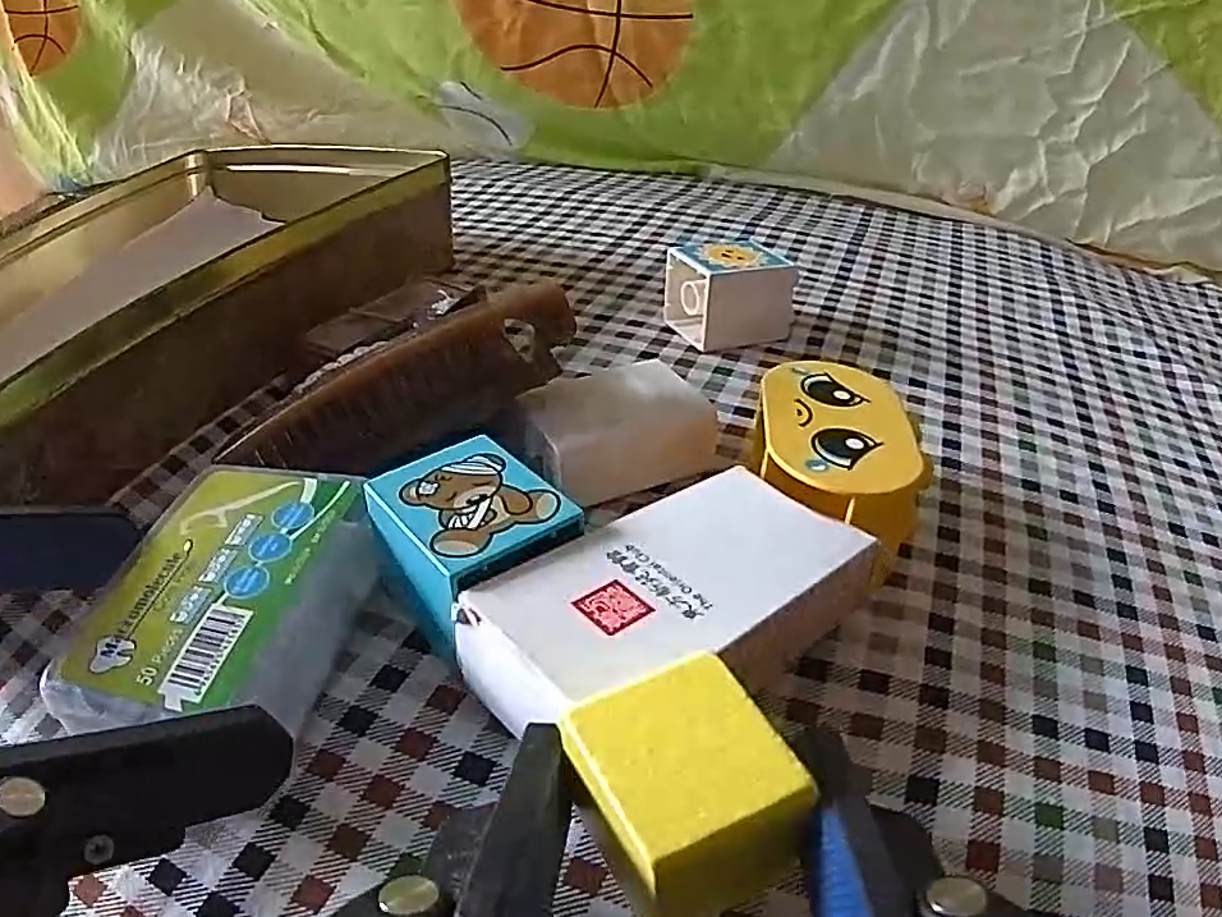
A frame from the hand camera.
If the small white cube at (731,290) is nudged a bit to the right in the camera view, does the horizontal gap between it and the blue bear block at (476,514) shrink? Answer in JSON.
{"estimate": "no"}
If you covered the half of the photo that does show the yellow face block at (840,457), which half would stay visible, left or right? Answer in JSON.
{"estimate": "left"}
